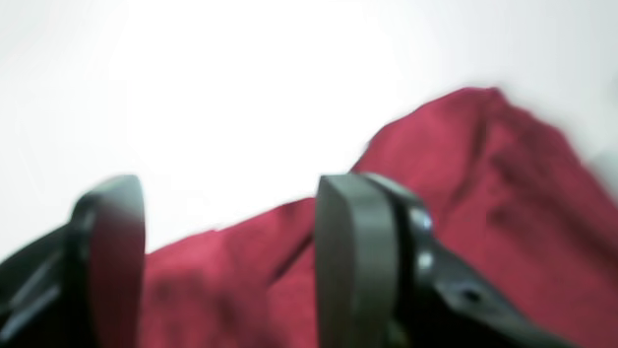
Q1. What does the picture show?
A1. A blurry close-up of crumpled dark red fabric on a plain white surface, with two dark gripper fingers in front of it.

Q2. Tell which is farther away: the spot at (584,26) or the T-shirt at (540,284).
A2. the spot at (584,26)

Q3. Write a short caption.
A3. A robot gripper reaches for rumpled red cloth.

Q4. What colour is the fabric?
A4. The fabric is dark red.

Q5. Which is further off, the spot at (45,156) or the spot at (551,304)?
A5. the spot at (551,304)

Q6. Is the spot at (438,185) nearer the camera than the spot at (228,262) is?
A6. nope

